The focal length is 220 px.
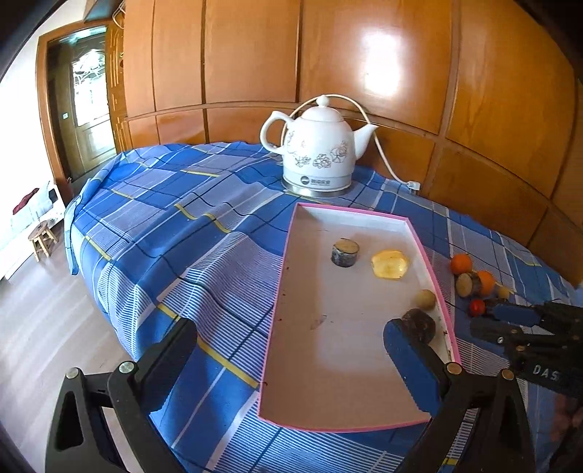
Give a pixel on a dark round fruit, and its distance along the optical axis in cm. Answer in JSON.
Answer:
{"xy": [419, 322], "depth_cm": 19.7}

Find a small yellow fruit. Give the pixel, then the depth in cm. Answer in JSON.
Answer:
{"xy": [425, 299], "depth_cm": 22.8}

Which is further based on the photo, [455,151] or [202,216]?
[455,151]

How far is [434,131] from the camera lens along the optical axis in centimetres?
39.1

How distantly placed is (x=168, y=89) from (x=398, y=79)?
34.90 inches

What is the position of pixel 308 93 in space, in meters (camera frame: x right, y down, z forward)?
(0.049, -0.434, 0.489)

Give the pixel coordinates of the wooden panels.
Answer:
(379, 69)

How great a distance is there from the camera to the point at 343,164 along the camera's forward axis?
0.395 metres

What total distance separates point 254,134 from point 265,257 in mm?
537

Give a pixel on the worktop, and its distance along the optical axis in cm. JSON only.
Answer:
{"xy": [153, 233], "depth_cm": 31.9}

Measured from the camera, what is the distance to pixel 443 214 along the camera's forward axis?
43.0cm

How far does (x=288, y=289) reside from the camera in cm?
25.7

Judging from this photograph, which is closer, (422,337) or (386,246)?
(422,337)

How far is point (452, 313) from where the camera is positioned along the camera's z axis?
238 mm

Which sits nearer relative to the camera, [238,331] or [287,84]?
[238,331]

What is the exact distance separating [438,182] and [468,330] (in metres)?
0.402

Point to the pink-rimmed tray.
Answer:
[288, 255]

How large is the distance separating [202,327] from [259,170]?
402 mm

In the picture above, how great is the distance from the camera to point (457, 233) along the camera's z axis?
379mm

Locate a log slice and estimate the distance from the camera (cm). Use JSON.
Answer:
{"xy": [344, 252], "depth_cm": 27.2}

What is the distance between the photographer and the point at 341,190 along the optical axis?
1.436 feet

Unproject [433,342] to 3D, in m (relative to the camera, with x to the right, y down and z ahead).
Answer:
(0.160, 0.100, 0.199)

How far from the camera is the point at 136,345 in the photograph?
0.633 ft
